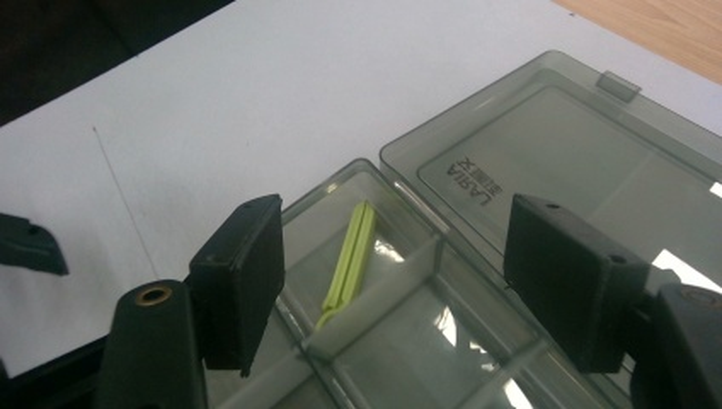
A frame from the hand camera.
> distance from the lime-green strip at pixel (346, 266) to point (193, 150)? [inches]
~5.3 inches
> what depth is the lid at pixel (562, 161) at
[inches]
~7.5 inches
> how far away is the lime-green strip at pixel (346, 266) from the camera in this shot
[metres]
~0.166 metres
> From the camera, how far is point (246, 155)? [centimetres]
~22.3 centimetres
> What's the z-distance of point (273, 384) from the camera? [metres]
~0.138 metres
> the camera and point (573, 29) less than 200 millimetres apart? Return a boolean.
false
